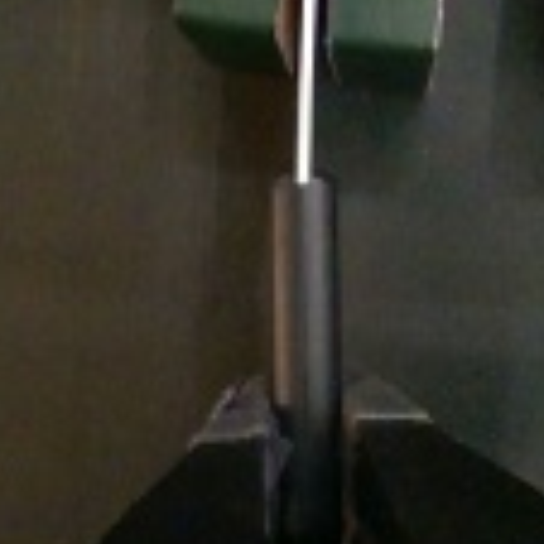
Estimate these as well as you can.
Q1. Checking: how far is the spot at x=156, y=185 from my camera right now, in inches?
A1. 8.1

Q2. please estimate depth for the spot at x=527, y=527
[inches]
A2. 3.3

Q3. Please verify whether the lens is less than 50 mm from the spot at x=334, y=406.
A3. nope

